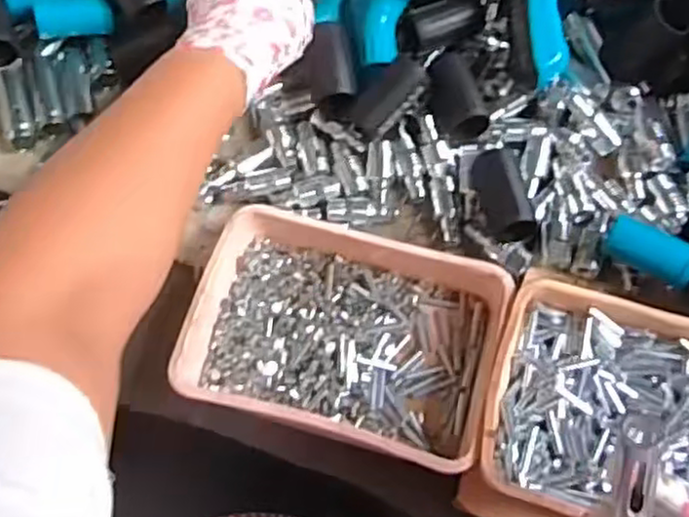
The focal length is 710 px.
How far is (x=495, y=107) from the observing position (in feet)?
1.863

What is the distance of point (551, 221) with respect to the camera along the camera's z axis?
0.521 meters

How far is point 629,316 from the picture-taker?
478 millimetres

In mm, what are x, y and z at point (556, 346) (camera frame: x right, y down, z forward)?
(142, 59, 474)

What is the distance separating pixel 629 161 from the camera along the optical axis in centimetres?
54.6

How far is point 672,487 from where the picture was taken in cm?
32.5

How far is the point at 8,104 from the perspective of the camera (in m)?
0.582

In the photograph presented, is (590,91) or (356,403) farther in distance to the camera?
(590,91)

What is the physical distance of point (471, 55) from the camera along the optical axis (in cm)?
57.7

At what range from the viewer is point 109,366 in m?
0.383

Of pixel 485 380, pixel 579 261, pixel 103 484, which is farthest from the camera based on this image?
pixel 579 261

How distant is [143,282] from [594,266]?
31.0 centimetres

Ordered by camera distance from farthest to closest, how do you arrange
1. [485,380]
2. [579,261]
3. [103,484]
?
1. [579,261]
2. [485,380]
3. [103,484]

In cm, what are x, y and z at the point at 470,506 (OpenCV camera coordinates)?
(8.2, 16.1, 46.5)

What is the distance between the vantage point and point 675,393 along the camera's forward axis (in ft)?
1.487

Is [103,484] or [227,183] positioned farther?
[227,183]

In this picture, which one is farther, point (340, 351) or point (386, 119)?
point (386, 119)

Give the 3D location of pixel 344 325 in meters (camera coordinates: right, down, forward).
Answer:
(0.000, 0.047, 0.504)

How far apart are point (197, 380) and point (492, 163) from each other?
25.9cm

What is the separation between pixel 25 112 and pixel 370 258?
30.6 centimetres

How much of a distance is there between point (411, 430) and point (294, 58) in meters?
0.273

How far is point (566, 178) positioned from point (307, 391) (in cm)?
25.3

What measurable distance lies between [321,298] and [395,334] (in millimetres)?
59
